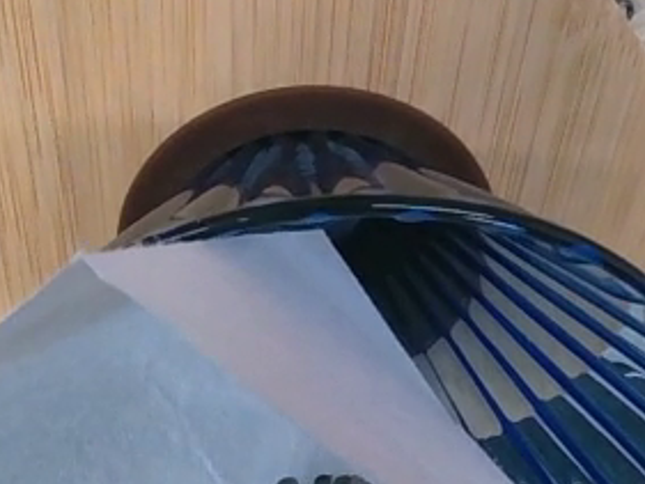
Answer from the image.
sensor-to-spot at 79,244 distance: 156mm
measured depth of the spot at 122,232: 149mm
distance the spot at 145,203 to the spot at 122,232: 6mm
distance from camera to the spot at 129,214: 151mm
